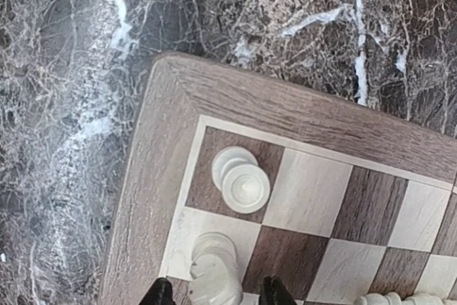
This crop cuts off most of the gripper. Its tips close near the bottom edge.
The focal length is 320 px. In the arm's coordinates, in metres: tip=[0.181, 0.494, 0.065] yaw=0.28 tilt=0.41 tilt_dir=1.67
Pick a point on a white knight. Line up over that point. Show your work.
White knight: pixel (211, 270)
Spot straight below the gripper: (216, 292)
Error right in the image ≈ -0.002 m
Error up in the image ≈ 0.009 m
Image right, in the arm's axes = (cos(yaw), sin(yaw)) = (cos(0.28), sin(0.28)) = (0.961, 0.276)
Image up, in the arm's axes = (-sin(yaw), cos(yaw)) = (-0.276, 0.961)
Move = error right × image right + error up × image up = -0.002 × (0.961, 0.276) + 0.009 × (-0.276, 0.961) = (-0.004, 0.008) m
Goal = tip + move = (0.181, 0.494) + (-0.004, 0.008) = (0.177, 0.502) m
Length of the move = √((-0.004)² + 0.008²) = 0.009 m
Lined up to begin with (within 0.02 m)? 0.009 < 0.02, so yes
